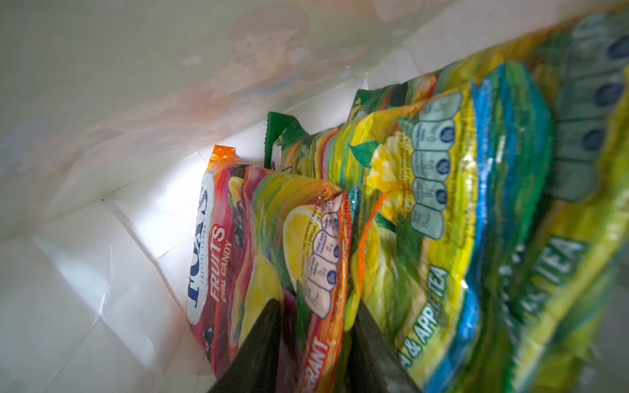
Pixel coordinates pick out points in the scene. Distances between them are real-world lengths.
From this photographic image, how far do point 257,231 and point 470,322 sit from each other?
8.1 cm

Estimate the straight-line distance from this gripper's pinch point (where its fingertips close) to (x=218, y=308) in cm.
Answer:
7.0

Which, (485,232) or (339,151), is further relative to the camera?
(339,151)

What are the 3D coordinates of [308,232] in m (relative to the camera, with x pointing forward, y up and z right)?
(0.073, -0.014, -0.002)

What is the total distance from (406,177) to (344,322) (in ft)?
0.155

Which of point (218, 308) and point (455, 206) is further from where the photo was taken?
point (218, 308)

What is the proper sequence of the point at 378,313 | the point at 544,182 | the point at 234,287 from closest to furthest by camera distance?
the point at 544,182 < the point at 378,313 < the point at 234,287

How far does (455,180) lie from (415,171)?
12mm

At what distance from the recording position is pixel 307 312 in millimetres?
71

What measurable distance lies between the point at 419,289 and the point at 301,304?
3.8 cm

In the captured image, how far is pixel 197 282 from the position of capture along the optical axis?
0.511ft

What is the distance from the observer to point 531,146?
54 millimetres

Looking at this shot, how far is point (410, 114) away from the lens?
0.075 m

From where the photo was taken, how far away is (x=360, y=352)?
6.8 centimetres

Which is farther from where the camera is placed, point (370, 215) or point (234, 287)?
point (234, 287)

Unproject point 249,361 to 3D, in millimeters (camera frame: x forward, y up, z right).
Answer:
(61, -46, -18)

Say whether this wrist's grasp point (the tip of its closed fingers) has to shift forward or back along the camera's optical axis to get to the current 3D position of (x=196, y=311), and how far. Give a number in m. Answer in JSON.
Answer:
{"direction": "forward", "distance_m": 0.057}

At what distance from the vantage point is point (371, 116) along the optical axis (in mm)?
85

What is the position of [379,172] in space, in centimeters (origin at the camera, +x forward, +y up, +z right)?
(7.9, 0.5, 2.4)

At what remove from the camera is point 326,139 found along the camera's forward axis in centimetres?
10.5

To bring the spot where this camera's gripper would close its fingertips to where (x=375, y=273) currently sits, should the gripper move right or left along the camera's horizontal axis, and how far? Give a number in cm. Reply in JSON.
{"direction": "right", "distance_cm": 2.3}

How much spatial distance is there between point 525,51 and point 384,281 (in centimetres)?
7.6

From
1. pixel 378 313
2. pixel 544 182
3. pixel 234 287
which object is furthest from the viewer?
pixel 234 287

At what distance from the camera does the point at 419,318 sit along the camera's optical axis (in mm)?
70

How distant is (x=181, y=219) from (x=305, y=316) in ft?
0.529

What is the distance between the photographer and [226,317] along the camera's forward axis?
12.2cm

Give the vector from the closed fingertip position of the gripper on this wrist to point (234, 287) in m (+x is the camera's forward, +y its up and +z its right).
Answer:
(0.023, 0.000, -0.042)
